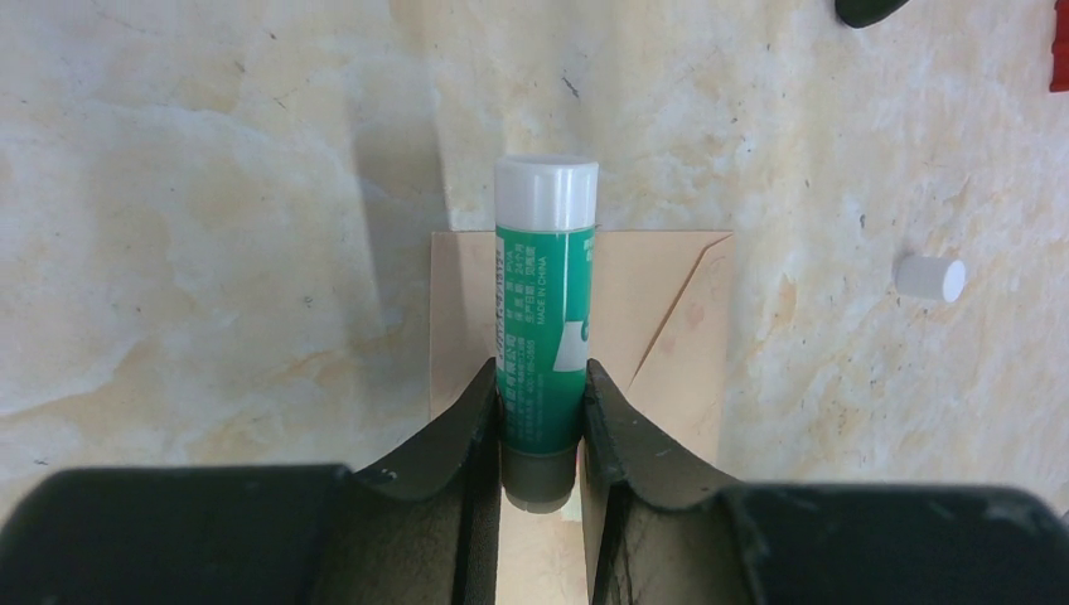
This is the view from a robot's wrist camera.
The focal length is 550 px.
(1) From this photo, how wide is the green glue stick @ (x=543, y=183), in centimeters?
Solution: 1.8 centimeters
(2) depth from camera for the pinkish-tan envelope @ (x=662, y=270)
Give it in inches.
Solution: 7.0 inches
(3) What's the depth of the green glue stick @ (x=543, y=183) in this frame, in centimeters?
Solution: 9.5 centimeters
